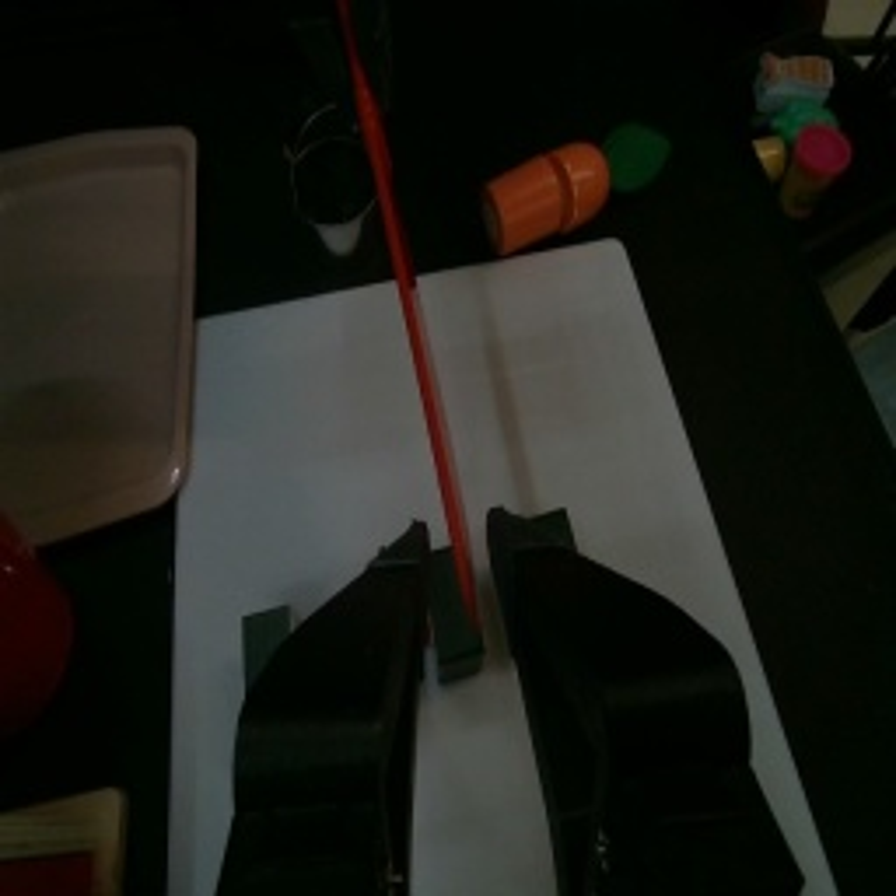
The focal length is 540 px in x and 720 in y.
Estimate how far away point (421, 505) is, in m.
0.26
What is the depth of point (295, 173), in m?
0.33
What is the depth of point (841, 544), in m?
0.25
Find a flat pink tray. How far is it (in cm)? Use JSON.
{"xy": [82, 334], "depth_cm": 30.1}
